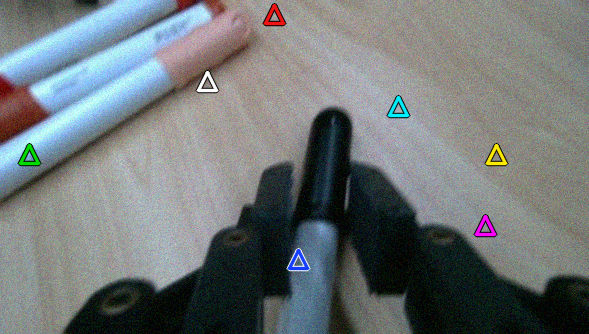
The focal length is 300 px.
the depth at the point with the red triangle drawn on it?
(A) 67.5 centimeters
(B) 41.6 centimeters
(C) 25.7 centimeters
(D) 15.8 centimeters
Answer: D
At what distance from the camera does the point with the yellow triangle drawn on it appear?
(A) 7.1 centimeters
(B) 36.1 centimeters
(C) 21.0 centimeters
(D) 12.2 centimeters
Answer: D
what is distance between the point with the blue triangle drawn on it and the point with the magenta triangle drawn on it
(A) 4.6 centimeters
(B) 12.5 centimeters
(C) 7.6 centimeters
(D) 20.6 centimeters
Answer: C
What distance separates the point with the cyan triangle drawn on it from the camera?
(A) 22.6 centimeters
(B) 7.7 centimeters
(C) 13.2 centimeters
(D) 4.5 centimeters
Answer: C
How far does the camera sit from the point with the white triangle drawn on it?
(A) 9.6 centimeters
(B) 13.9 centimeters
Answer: B
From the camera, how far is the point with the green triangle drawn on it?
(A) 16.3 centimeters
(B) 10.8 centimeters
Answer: B
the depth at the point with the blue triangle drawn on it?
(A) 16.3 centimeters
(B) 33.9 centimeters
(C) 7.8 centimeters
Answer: C
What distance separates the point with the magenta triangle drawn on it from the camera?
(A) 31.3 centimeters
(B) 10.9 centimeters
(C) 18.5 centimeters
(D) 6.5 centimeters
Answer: B
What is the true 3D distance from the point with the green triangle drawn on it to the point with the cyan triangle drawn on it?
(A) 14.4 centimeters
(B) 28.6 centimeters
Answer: A
